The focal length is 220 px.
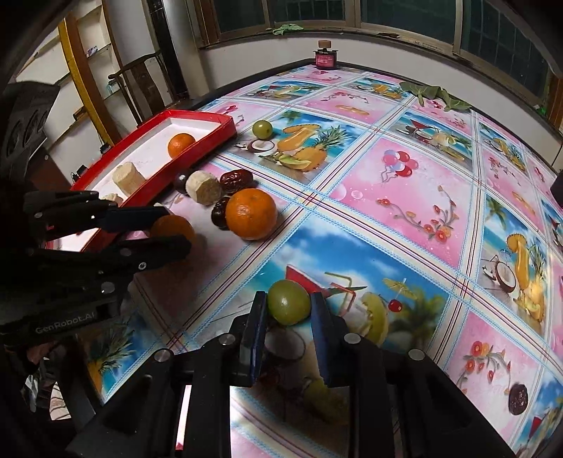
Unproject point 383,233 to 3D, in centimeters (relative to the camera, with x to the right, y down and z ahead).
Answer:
(7.3, -0.7, 15.3)

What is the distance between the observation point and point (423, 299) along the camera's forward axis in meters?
0.123

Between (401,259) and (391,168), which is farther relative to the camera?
(391,168)

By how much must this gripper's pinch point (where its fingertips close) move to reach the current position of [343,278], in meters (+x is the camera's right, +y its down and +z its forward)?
(0.036, -0.013, 0.009)

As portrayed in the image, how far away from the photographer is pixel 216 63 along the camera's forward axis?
1.372 m

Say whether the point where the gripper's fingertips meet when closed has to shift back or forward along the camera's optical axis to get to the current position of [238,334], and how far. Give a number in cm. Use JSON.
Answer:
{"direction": "back", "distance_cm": 4.7}

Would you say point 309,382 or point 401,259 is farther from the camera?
point 401,259

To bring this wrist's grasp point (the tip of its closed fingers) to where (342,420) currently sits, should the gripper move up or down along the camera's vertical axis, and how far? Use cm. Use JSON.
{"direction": "down", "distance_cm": 6.4}

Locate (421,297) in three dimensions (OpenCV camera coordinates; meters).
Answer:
(0.091, 0.037, 0.123)

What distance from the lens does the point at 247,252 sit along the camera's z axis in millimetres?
156

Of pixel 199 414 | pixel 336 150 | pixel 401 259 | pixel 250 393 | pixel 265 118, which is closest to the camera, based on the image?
pixel 199 414

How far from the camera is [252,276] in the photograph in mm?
145

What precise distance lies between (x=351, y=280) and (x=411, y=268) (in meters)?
0.047

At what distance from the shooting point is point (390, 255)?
5.62 inches

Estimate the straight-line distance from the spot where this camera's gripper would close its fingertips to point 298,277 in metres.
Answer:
0.019

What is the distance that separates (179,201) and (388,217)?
193mm

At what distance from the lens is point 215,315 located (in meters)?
0.131

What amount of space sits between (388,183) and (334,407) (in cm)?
18.4

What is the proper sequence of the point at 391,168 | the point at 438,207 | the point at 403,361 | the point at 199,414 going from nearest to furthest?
the point at 199,414, the point at 403,361, the point at 438,207, the point at 391,168

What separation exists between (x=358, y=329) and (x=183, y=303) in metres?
0.119

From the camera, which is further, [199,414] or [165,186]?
[165,186]

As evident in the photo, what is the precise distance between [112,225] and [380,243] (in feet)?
0.640

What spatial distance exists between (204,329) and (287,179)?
0.475 ft

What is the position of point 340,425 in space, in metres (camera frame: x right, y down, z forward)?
(0.030, 0.103, 0.087)

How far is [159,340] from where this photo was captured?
0.399ft

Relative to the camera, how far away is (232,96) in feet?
1.178

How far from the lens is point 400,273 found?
0.441 ft
